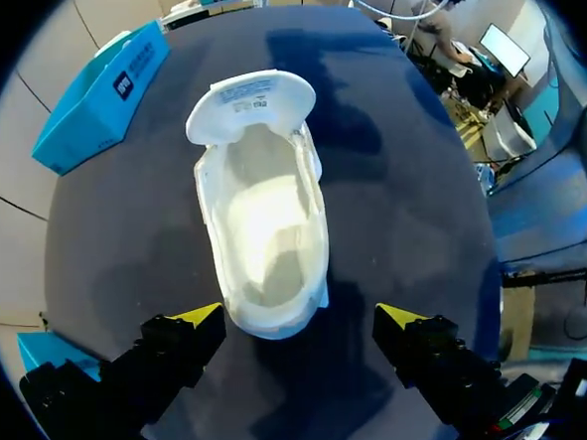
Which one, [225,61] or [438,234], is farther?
[225,61]

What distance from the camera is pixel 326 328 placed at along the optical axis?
20.4 centimetres

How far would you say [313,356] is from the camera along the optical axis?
195mm

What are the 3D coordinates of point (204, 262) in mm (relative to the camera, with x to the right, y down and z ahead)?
(-104, 49, 226)

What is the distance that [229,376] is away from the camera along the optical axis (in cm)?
18.7

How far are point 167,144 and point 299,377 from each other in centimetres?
37.5

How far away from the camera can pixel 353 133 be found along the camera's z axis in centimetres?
27.2

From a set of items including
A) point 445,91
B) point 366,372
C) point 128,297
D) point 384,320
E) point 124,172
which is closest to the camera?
point 384,320

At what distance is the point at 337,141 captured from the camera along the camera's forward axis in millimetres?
268

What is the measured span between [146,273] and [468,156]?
1.768 feet

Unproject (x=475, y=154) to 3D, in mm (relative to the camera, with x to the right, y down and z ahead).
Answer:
(1464, -554, 1164)

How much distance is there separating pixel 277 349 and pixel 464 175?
371mm

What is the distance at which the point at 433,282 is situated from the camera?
21.2 cm

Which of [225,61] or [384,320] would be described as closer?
[384,320]

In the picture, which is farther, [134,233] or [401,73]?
[401,73]

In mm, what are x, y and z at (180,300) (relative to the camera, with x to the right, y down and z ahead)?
(-137, 95, 213)

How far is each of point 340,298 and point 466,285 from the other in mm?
188

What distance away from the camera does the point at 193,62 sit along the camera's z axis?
0.35 m

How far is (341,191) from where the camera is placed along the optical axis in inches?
9.73

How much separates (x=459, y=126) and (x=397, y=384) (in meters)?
1.95

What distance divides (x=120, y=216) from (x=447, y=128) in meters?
0.57

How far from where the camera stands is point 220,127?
0.413ft

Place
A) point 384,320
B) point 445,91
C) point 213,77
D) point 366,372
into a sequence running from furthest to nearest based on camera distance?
point 445,91 > point 213,77 > point 366,372 > point 384,320
